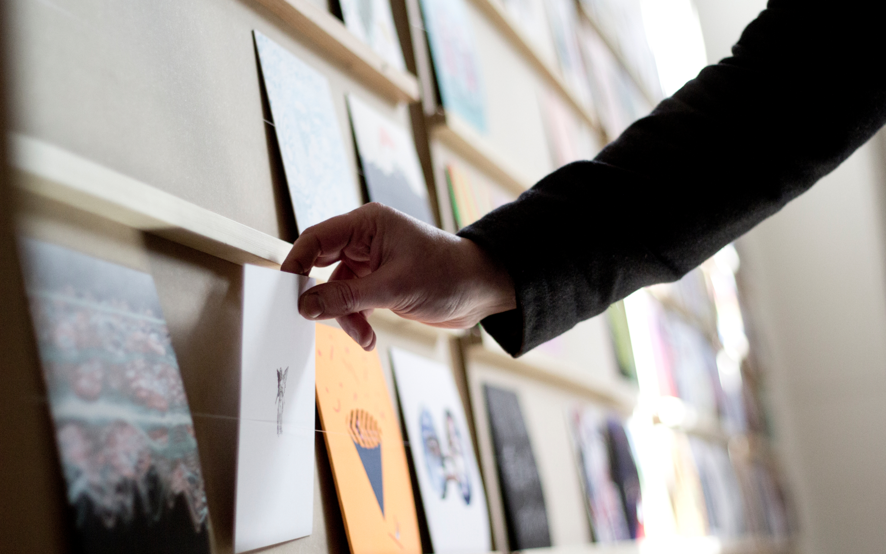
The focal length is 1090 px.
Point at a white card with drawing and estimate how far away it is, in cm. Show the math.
Position in the image: (442, 455)
Edge pixels: (414, 354), (469, 550)
Span in pixels = √((469 - 414)² + (550 - 354)²) = 204 px
Real span ≈ 20.0 cm
Depth = focal length × real span / span in pixels = 1090 × 20.0 / 204 = 106.9 cm
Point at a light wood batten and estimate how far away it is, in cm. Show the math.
Position in the image: (158, 212)
Edge pixels: (12, 152), (459, 332)
Span in pixels = √((459 - 12)² + (332 - 152)²) = 482 px
Real span ≈ 32.4 cm
Depth = focal length × real span / span in pixels = 1090 × 32.4 / 482 = 73.3 cm
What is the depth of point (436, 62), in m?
1.244
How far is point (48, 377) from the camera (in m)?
0.663
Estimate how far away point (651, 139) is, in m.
0.931
